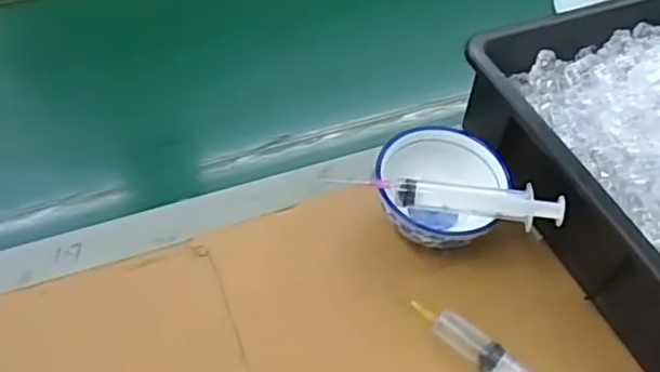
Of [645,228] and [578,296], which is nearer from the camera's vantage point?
[645,228]

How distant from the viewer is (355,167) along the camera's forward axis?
1.775ft

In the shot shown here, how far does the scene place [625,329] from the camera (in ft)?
1.467

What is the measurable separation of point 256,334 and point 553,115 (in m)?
0.279

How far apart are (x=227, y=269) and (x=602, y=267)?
26.5cm

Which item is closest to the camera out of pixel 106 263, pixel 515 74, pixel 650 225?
pixel 650 225

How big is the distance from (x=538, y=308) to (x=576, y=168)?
0.107 meters

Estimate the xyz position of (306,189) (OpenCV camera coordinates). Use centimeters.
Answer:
(-1.9, 0.3, 51.1)

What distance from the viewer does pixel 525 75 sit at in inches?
21.31

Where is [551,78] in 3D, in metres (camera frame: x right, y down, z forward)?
(0.188, -0.091, 0.536)

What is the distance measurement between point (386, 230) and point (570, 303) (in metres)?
0.145

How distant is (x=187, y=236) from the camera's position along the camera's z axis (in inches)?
19.24

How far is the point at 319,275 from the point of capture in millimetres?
454

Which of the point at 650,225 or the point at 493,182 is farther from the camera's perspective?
the point at 493,182

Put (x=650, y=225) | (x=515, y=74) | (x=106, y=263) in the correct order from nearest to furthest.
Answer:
(x=650, y=225)
(x=106, y=263)
(x=515, y=74)

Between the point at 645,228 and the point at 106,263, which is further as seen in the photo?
the point at 106,263

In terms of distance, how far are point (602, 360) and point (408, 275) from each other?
145mm

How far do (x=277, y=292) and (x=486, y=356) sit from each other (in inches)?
5.85

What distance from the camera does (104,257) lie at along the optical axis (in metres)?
0.468

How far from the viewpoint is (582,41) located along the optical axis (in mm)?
571

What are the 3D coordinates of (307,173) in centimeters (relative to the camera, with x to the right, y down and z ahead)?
(-1.8, -1.0, 52.0)

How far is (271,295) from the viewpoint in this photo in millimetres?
446

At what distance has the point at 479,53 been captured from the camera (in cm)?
49.3
